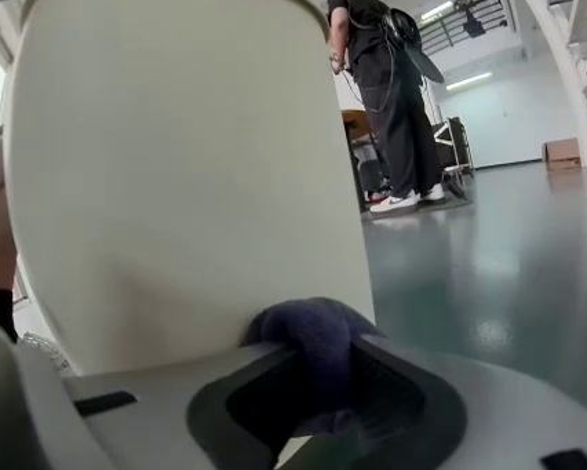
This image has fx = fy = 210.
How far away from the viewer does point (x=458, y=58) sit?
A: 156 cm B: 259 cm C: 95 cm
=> B
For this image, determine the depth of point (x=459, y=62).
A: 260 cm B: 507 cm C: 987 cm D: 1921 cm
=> A
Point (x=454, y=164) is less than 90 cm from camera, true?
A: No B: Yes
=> A
